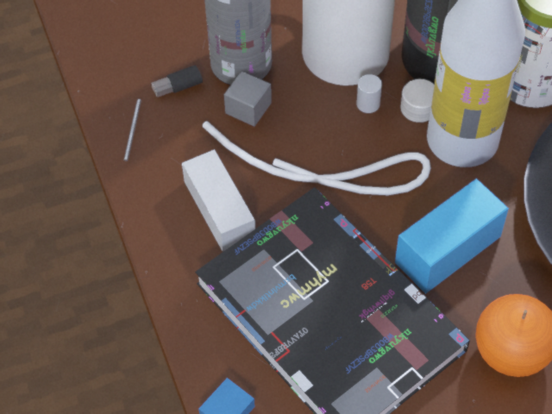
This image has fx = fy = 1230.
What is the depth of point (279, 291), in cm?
92.8
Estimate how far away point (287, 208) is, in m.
0.97
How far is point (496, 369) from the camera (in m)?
0.89
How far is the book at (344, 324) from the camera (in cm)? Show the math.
Real span ~ 17.7 cm
Opposite edges: (256, 227), (410, 397)
Span in the image = sqrt((410 - 256)**2 + (397 - 227)**2) = 229 px
Distance from the camera = focal length * real span / span in the image = 1230 * 17.7 / 229 = 95.1 cm
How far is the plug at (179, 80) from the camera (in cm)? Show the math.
Real span ~ 4.1 cm
Opposite edges: (154, 90), (199, 73)
Span in the image = sqrt((199 - 154)**2 + (90 - 73)**2) = 48 px
Distance from the camera = focal length * real span / span in the image = 1230 * 4.1 / 48 = 105.1 cm
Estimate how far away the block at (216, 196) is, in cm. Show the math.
Real span ~ 7.7 cm
Opposite edges: (195, 157), (240, 239)
Span in the image = sqrt((240 - 195)**2 + (239 - 157)**2) = 94 px
Distance from the camera = focal length * real span / span in the image = 1230 * 7.7 / 94 = 100.8 cm
